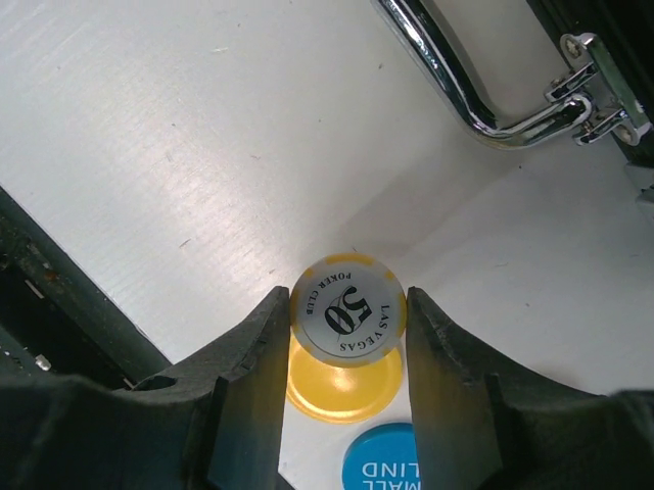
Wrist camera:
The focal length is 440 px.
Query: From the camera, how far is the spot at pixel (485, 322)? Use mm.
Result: 170 millimetres
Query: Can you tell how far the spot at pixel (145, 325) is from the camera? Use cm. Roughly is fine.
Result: 18 centimetres
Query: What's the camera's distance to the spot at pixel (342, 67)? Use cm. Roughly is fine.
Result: 15 centimetres
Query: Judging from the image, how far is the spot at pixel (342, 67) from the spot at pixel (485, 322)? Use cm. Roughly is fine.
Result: 11 centimetres
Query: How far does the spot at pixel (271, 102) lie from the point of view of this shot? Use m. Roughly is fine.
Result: 0.15 metres
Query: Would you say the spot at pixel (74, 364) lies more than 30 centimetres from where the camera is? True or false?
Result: False
